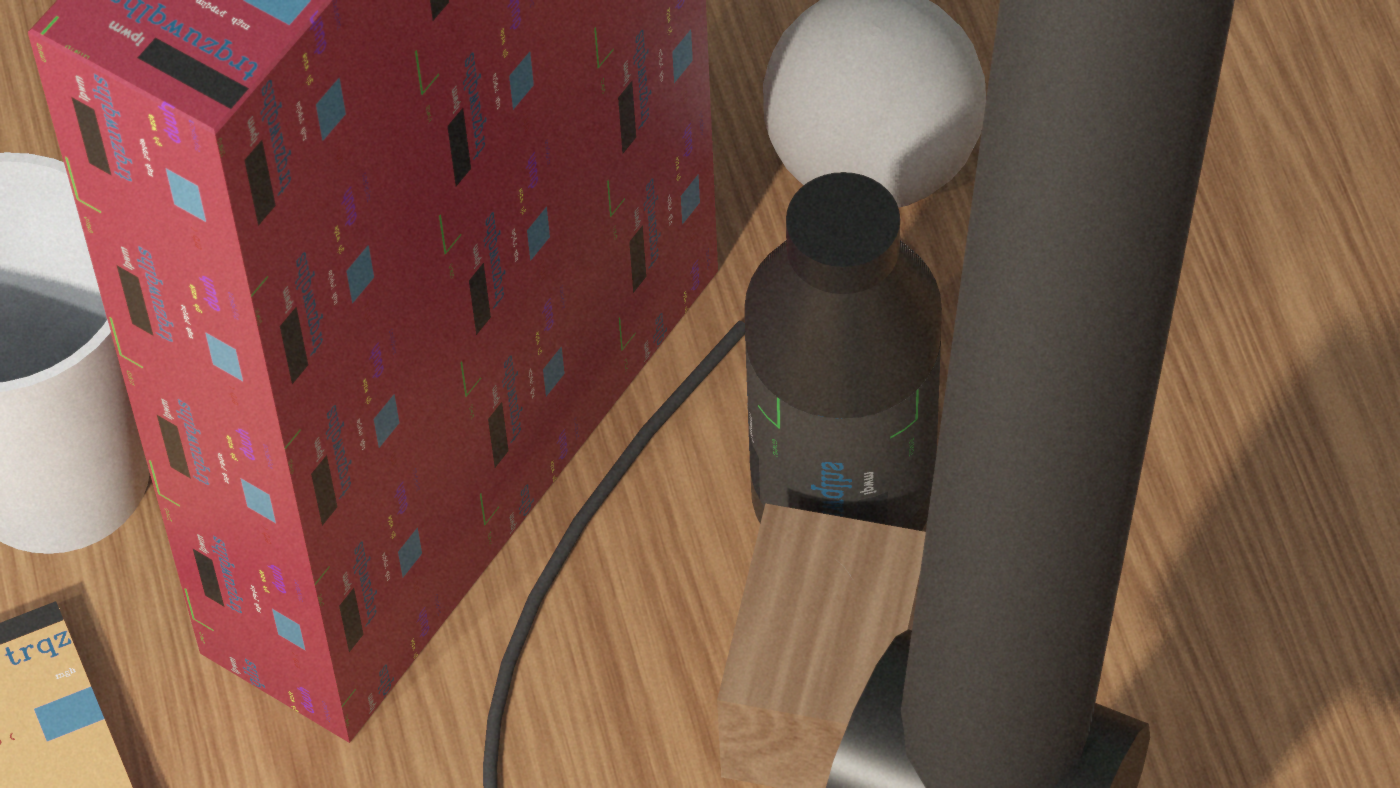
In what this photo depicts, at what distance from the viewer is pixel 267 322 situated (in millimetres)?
988

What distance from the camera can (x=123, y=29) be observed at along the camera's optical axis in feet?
3.060

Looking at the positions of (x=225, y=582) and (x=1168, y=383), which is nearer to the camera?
(x=225, y=582)

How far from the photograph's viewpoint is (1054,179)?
2.672 feet

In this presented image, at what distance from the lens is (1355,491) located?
3.949ft

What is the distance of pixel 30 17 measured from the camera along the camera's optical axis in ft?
4.290

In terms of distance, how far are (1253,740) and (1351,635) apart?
4.4 cm

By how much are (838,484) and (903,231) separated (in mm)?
128

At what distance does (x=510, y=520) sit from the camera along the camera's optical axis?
119.6 centimetres

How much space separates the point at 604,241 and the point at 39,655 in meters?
0.199

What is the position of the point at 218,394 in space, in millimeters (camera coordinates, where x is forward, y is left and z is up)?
(1030, 119, 0)

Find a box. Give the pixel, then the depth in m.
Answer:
[374, 287], 1.033 m

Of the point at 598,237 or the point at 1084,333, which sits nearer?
the point at 1084,333

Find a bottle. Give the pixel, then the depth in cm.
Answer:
(843, 361), 110.7 cm

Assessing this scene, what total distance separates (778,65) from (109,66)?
0.338 metres

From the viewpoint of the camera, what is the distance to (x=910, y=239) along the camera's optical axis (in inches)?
49.37

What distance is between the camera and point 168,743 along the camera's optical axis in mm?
1172

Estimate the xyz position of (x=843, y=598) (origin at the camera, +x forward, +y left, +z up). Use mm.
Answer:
(1137, -39, -56)

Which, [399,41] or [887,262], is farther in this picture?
[887,262]
